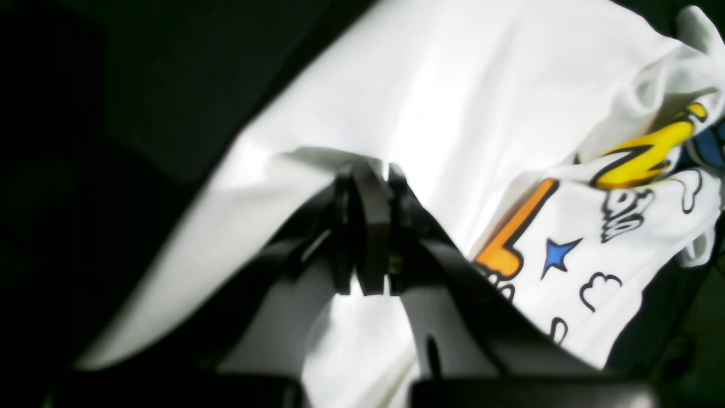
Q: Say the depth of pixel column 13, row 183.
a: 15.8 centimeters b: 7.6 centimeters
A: b
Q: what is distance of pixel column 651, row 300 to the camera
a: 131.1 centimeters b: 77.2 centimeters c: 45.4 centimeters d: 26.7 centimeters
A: d
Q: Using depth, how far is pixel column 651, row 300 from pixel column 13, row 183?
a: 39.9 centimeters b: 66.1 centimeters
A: a
